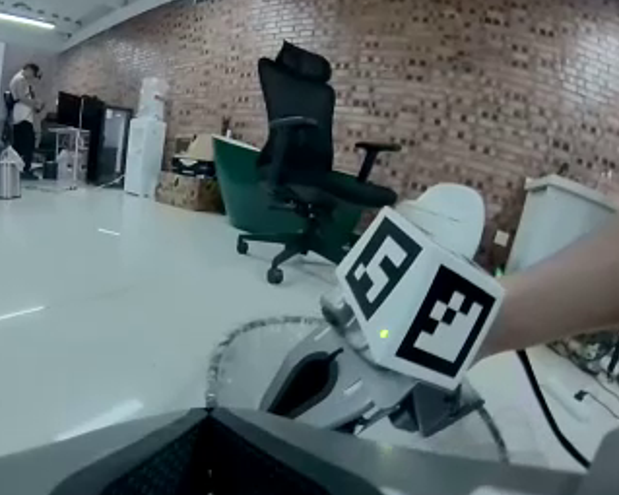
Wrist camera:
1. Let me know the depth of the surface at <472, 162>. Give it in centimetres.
207.8 cm
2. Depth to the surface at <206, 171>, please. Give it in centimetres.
241.4 cm
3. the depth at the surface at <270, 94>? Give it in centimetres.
136.4 cm
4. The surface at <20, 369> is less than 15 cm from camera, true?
No
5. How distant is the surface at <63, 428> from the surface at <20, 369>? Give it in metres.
0.178 m
